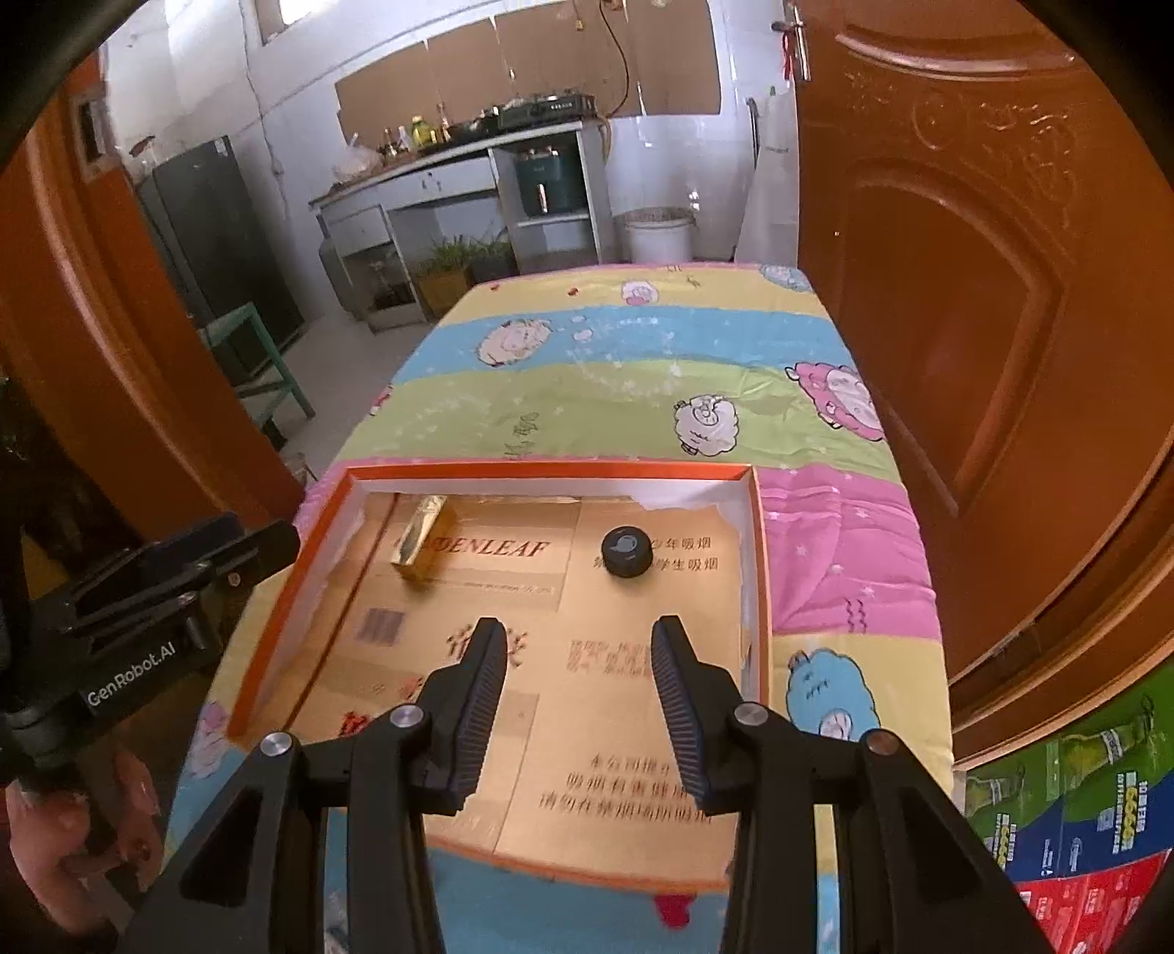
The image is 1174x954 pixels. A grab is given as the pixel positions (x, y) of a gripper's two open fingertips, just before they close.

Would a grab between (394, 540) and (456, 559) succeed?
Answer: Yes

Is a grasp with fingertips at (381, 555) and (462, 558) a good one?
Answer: Yes

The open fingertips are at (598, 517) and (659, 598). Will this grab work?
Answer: Yes

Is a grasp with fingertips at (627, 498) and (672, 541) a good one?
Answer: No

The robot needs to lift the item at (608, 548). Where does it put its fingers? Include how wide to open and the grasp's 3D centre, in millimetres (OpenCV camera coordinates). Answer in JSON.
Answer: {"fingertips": [[585, 561], [671, 547]], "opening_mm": 51, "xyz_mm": [26, 26, 263]}

